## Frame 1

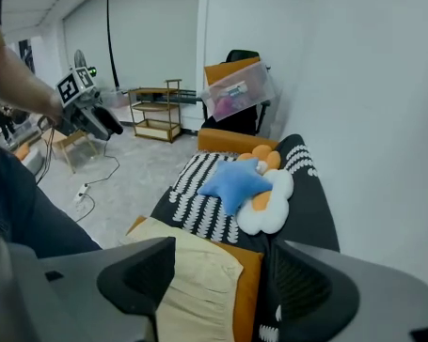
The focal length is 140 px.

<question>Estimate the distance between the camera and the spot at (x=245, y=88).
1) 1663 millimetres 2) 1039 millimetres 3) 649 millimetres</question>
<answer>2) 1039 millimetres</answer>
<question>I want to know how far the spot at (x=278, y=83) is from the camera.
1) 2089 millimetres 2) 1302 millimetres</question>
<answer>2) 1302 millimetres</answer>
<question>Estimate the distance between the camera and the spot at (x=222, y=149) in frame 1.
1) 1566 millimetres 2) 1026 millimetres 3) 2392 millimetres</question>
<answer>2) 1026 millimetres</answer>
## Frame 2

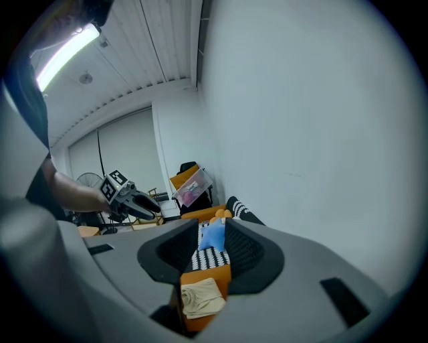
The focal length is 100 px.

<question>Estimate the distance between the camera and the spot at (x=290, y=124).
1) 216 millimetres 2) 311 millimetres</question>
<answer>2) 311 millimetres</answer>
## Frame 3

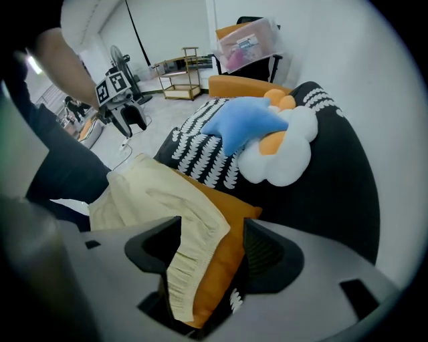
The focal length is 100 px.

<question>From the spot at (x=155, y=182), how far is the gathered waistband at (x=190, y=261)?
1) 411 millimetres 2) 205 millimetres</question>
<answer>2) 205 millimetres</answer>
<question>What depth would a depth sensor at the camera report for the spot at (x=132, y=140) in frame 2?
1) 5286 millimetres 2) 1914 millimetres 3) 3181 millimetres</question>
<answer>2) 1914 millimetres</answer>
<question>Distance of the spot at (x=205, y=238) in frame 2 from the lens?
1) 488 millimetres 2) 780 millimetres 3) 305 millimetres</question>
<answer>2) 780 millimetres</answer>
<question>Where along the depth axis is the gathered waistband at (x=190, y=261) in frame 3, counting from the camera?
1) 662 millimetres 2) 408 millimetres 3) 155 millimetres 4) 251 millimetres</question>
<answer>3) 155 millimetres</answer>
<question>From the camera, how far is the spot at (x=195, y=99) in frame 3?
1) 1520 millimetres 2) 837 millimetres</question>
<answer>1) 1520 millimetres</answer>
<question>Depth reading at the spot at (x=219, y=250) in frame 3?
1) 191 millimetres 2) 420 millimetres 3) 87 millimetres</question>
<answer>1) 191 millimetres</answer>
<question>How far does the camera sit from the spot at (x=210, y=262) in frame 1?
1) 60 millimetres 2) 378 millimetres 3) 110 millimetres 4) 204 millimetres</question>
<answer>2) 378 millimetres</answer>
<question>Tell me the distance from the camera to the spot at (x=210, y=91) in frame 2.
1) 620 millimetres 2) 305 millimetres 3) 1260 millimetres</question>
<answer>3) 1260 millimetres</answer>
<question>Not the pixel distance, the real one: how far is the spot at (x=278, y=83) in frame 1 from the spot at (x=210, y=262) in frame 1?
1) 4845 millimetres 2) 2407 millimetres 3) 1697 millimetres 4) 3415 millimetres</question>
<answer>3) 1697 millimetres</answer>
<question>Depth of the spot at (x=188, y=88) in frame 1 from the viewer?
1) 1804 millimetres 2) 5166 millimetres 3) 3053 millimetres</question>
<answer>1) 1804 millimetres</answer>
